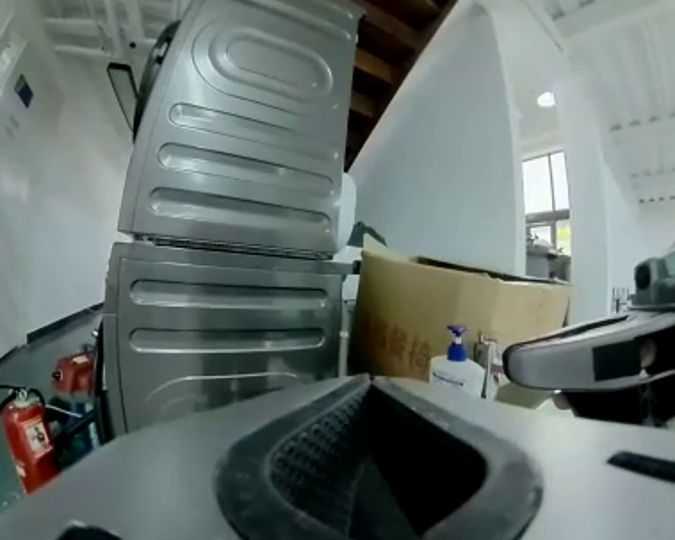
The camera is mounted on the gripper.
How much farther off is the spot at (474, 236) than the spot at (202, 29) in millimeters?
Estimated 690mm.
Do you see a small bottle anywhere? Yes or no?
yes
